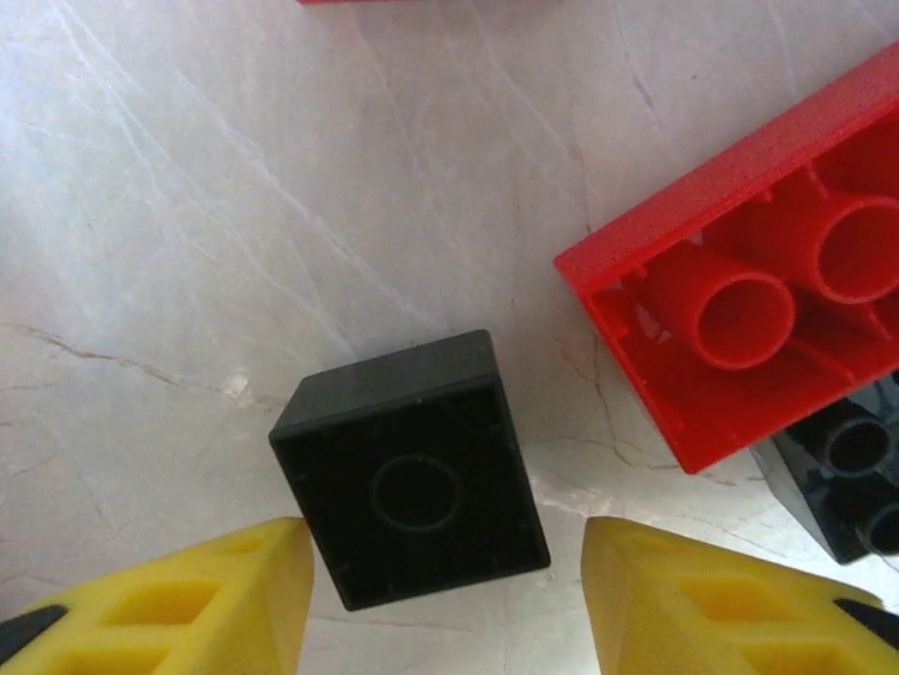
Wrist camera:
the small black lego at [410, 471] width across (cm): 3
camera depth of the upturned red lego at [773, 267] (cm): 7
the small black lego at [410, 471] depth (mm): 78
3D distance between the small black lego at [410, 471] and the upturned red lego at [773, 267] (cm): 6
